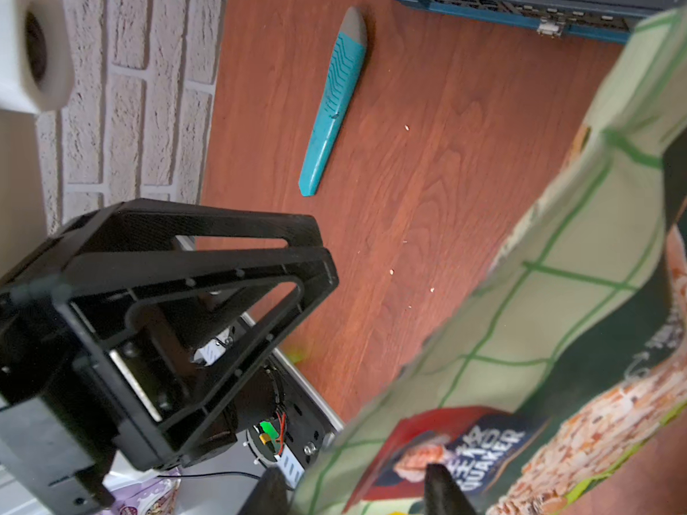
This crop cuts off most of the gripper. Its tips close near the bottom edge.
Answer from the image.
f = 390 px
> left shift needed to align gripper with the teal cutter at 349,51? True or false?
True.
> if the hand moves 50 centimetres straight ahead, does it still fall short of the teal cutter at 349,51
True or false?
False.
